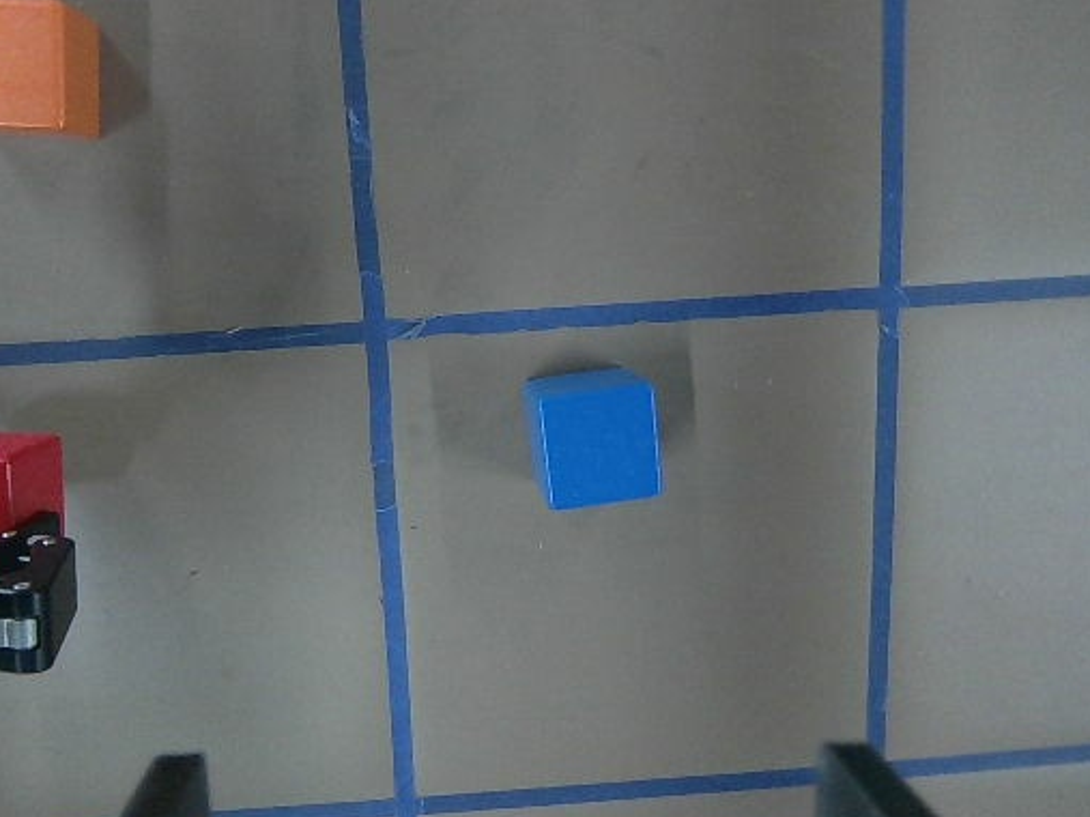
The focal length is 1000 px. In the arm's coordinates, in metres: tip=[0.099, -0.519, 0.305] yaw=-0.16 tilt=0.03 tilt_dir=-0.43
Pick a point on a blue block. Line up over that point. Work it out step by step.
Blue block: at (596, 439)
Going straight down, the gripper lands at: (439, 457)
Offset right in the image: about 0.064 m
Offset up in the image: about 0.013 m
Image right, in the arm's axes = (cos(yaw), sin(yaw)) = (cos(-0.16), sin(-0.16)) = (0.987, -0.159)
Image up, in the arm's axes = (-sin(yaw), cos(yaw)) = (0.159, 0.987)
Move = offset right * image right + offset up * image up = 0.064 * (0.987, -0.159) + 0.013 * (0.159, 0.987) = (0.065, 0.003) m
Target = tip + move = (0.099, -0.519) + (0.065, 0.003) = (0.164, -0.516) m
Distance to move = sqrt(0.065^2 + 0.003^2) = 0.065 m
Lined up before moving (within 0.02 m)? 0.065 >= 0.02, so no
